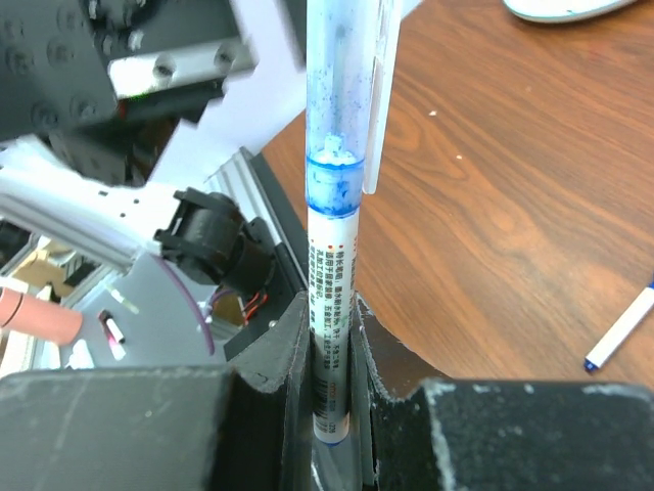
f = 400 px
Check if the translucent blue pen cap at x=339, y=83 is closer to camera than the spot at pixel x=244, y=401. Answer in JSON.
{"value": false}
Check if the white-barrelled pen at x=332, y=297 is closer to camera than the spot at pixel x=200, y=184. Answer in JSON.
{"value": true}
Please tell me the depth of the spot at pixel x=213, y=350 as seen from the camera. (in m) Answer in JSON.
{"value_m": 0.497}
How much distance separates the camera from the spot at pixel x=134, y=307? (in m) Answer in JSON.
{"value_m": 0.653}
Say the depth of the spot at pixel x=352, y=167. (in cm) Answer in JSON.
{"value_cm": 7.7}
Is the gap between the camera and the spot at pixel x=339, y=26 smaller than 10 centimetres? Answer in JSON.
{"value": true}
